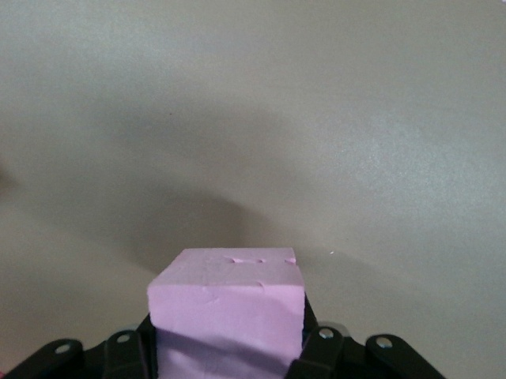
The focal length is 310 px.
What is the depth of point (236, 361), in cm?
12.2
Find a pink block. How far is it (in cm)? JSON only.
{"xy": [227, 305], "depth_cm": 12.0}
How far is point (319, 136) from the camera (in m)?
0.217
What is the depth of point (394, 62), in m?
0.204
